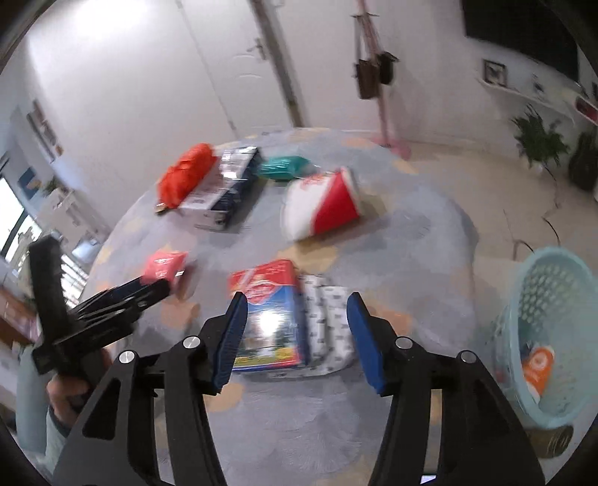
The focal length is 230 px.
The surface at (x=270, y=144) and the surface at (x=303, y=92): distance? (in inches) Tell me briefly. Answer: The surface at (x=303, y=92) lies at a distance from the surface at (x=270, y=144) of about 58.6 inches.
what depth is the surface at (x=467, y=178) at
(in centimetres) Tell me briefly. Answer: The estimated depth of the surface at (x=467, y=178) from the camera is 110.4 centimetres.
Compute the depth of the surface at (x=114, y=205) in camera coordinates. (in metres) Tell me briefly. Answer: The surface at (x=114, y=205) sits 1.319 metres from the camera.
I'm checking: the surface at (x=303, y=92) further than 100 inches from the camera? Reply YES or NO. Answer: NO
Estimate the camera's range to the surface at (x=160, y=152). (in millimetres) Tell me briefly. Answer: The camera is separated from the surface at (x=160, y=152) by 1456 millimetres.
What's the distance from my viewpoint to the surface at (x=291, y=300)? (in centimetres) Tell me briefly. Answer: The distance from the camera to the surface at (x=291, y=300) is 16.5 centimetres.
